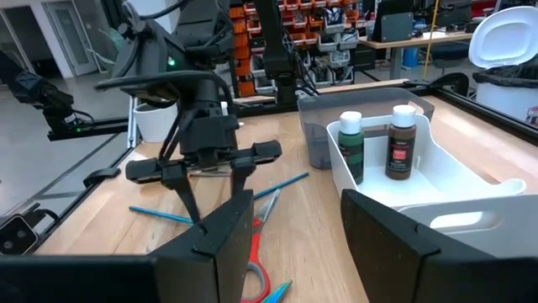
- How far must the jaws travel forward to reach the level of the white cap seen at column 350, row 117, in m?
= 0.247
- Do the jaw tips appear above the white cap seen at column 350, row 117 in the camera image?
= no
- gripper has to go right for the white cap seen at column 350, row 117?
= yes
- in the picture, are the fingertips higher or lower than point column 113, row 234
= higher
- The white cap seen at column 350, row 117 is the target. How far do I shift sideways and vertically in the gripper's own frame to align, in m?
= right 0.095 and down 0.025
